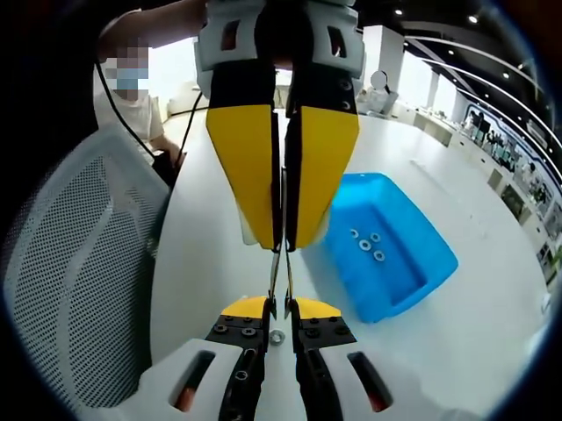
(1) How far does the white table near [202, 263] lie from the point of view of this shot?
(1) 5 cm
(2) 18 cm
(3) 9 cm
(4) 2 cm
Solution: 2
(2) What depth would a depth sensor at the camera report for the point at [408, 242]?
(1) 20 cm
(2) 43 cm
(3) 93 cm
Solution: 1
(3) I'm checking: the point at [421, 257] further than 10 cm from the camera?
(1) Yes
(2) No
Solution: 1
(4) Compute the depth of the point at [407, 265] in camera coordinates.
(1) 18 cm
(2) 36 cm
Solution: 1
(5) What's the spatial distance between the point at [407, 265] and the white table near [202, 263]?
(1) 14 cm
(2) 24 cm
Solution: 2
